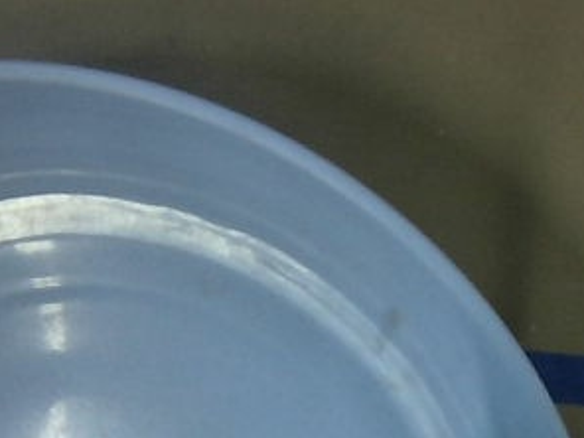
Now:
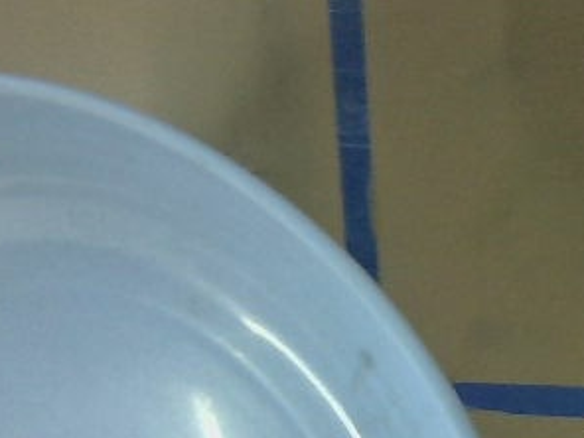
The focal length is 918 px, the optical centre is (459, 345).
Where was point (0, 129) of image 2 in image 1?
out of view
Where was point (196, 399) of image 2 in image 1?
out of view
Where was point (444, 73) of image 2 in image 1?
out of view
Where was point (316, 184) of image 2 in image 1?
out of view
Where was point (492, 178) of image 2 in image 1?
out of view
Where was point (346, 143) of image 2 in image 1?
out of view
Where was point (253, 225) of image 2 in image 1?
out of view
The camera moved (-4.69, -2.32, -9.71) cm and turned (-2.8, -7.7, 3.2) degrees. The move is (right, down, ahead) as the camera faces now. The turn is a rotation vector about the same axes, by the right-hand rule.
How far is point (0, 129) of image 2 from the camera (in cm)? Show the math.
Match in image 1: out of view, so can't triangulate
Depth ≈ 17.0 cm
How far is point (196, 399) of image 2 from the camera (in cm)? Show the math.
Match in image 1: out of view, so can't triangulate
Depth ≈ 20.6 cm
